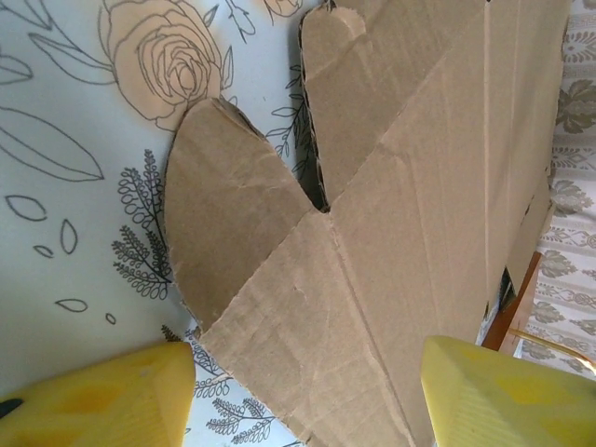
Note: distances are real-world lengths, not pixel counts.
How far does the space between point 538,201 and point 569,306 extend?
296 mm

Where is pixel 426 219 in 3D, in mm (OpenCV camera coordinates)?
(63, -2, 181)

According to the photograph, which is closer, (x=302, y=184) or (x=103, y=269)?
(x=103, y=269)

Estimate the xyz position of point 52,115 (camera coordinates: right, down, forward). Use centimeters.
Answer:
(-4.4, -1.9, 6.3)

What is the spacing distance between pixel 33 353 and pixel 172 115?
0.182 feet

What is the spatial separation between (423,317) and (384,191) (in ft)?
0.355

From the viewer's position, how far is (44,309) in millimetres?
69

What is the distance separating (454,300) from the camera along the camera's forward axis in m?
0.262

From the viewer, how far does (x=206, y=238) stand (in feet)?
0.281

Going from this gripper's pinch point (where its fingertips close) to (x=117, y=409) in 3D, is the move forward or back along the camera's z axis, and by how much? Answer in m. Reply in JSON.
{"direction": "back", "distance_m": 0.032}

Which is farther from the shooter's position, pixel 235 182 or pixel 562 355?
pixel 562 355

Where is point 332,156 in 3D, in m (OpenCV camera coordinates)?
(0.010, -0.021, 0.112)

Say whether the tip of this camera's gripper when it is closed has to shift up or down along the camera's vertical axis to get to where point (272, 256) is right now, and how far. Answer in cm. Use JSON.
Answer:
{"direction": "up", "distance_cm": 2.6}

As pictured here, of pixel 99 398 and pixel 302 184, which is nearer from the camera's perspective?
pixel 99 398

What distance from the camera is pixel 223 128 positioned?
8.6cm

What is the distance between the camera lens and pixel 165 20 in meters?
0.074

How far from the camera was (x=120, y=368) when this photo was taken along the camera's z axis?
7.6 centimetres

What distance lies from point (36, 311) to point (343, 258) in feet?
0.287

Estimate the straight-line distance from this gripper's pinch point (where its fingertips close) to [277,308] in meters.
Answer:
0.018

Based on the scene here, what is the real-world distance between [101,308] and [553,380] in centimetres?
9.2

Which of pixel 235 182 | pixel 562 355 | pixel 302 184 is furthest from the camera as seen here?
pixel 562 355

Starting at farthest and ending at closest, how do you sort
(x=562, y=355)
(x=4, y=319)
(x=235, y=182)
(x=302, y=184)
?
1. (x=562, y=355)
2. (x=302, y=184)
3. (x=235, y=182)
4. (x=4, y=319)

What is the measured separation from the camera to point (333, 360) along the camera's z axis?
140 mm

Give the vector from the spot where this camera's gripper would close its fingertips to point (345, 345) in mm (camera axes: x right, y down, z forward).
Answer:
(16, 14, 49)

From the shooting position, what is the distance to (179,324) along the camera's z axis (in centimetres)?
9.3

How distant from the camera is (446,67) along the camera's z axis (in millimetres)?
160

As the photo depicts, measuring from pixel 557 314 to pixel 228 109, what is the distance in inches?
30.80
